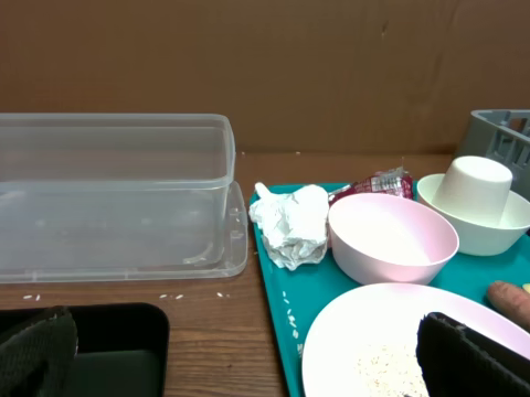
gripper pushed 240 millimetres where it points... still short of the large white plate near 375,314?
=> No.
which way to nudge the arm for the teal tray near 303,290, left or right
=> From what I can see, right.
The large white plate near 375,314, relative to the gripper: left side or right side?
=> It's right for the large white plate near 375,314.
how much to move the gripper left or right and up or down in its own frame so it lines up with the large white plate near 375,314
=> Move 106 millimetres to the right and 143 millimetres down.
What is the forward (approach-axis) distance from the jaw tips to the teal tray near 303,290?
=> 189 millimetres ahead.
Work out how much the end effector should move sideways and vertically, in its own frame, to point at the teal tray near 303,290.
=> To center the teal tray near 303,290 on the tool axis, the gripper moves 51 millimetres to the right and 148 millimetres down.
